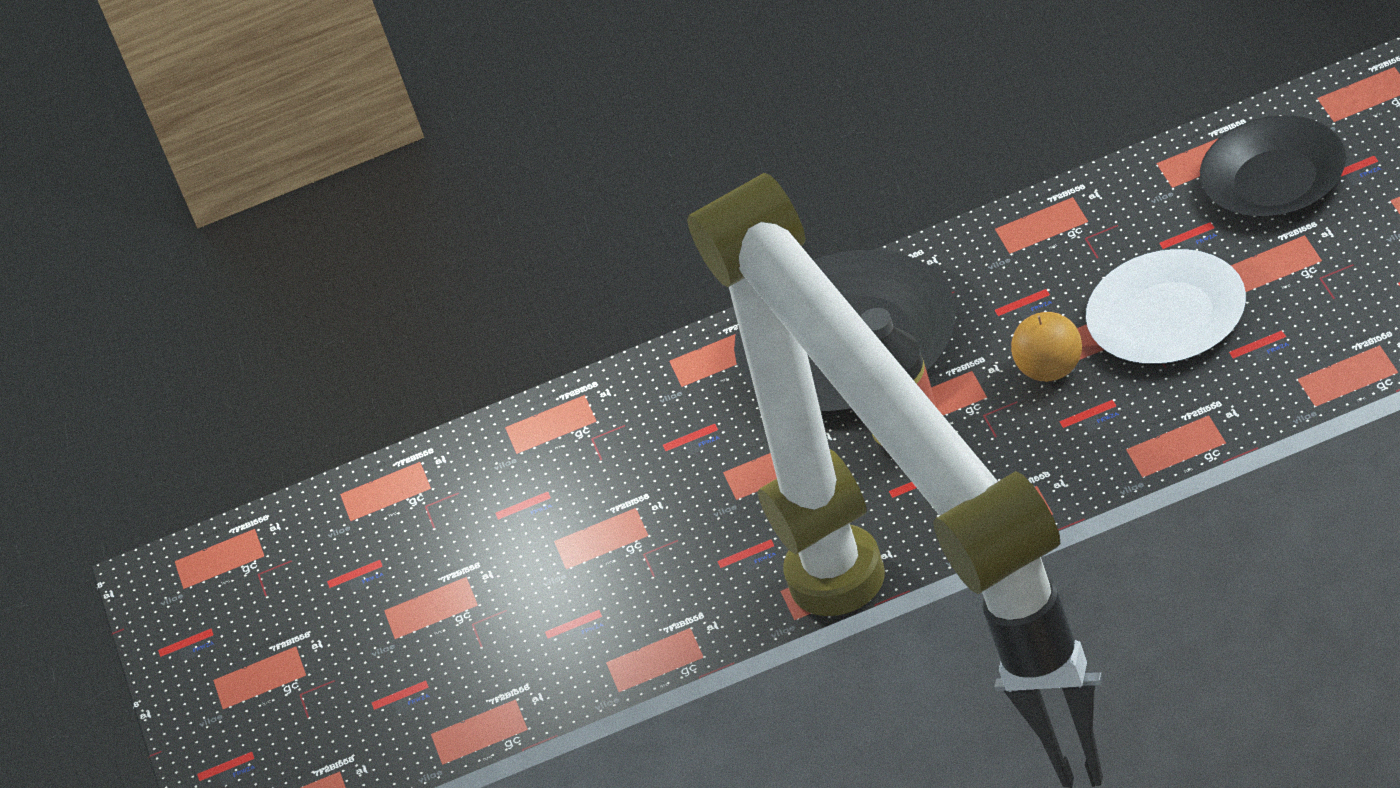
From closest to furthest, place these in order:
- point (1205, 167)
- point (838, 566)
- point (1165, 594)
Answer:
point (1165, 594) < point (838, 566) < point (1205, 167)

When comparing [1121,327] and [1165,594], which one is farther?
[1121,327]

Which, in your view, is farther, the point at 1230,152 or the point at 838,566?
the point at 1230,152

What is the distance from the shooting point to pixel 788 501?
388.1cm

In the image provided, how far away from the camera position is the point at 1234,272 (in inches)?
162.74

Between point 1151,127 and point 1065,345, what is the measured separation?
1576mm

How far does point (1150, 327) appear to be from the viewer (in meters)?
4.12

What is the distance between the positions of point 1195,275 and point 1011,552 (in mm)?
876

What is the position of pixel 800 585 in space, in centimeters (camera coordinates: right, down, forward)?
(9.3, 17.7, 395.3)

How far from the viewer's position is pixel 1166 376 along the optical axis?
407.9 centimetres

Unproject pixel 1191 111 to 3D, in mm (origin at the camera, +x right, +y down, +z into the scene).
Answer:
(643, -370, 5603)

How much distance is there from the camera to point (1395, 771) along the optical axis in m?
3.93

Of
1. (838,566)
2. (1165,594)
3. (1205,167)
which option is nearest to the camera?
(1165,594)

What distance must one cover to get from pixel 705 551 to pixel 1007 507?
0.76 m

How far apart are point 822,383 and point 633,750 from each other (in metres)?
0.68

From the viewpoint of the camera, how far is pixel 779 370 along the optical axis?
3.72m

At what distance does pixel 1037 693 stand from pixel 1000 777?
0.30 meters

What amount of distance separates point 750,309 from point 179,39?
87.18 inches

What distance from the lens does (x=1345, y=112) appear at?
4.28 metres

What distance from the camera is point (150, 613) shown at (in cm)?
418.2

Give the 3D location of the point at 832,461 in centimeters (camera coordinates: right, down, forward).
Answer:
(12.1, 6.1, 389.9)

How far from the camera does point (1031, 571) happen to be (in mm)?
3376
